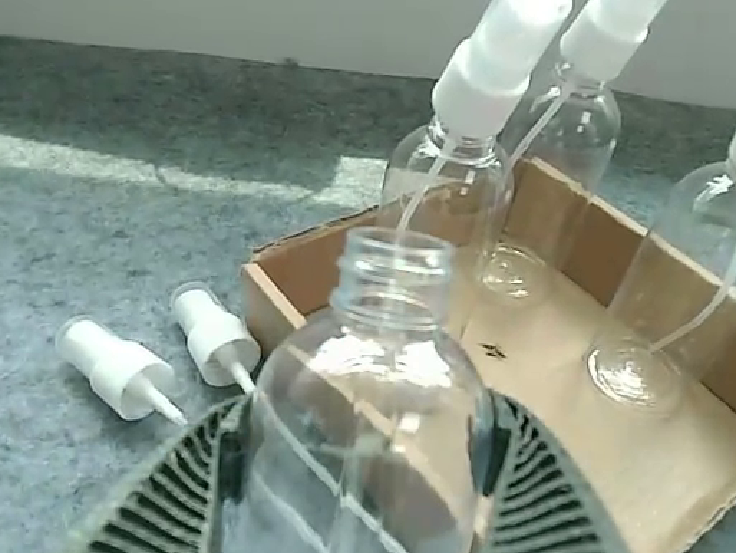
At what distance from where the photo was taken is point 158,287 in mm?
272

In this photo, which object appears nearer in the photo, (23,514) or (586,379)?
(23,514)

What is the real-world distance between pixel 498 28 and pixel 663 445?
16.6 cm

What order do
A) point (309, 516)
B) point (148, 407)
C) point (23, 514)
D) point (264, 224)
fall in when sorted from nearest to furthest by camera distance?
point (309, 516)
point (23, 514)
point (148, 407)
point (264, 224)

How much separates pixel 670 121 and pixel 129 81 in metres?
0.35

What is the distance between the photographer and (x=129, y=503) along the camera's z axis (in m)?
0.09

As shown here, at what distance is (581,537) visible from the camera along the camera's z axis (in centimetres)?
8.8

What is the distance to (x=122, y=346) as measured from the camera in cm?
22.2

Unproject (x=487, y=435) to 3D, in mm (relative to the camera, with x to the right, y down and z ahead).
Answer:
(21, 28, 116)

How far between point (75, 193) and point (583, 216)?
0.23 metres

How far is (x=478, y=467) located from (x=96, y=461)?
14.9 cm

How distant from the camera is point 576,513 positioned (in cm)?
9.2

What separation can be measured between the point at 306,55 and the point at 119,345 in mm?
268

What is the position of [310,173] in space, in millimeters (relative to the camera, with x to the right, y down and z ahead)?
(-31, -55, 345)

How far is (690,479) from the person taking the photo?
232 millimetres

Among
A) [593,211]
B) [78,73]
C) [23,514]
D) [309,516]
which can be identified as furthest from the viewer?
[78,73]

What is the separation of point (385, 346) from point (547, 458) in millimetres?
32

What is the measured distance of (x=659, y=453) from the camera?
238 mm

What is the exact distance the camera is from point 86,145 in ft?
1.11

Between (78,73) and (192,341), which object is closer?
(192,341)

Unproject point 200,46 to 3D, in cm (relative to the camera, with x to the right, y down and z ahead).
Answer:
(-10.9, -14.9, 42.3)

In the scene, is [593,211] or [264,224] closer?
[593,211]

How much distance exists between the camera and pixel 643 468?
0.763 ft
